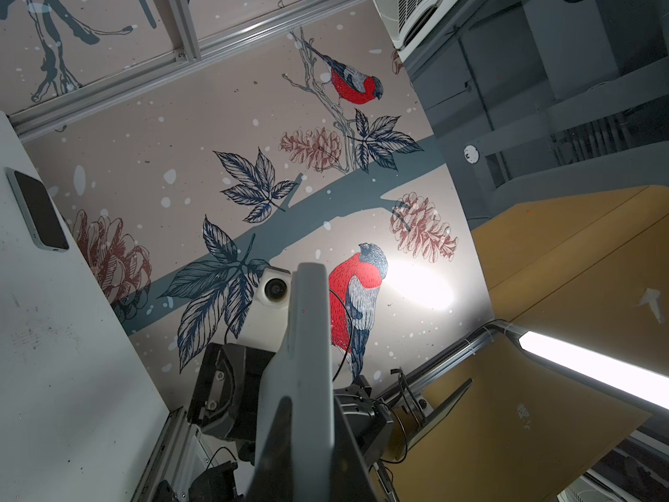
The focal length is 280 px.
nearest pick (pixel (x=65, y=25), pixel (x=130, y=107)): pixel (x=65, y=25)
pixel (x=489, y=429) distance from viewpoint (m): 1.033
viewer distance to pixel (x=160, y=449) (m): 0.568
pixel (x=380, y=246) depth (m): 0.816
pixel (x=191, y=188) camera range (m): 0.675
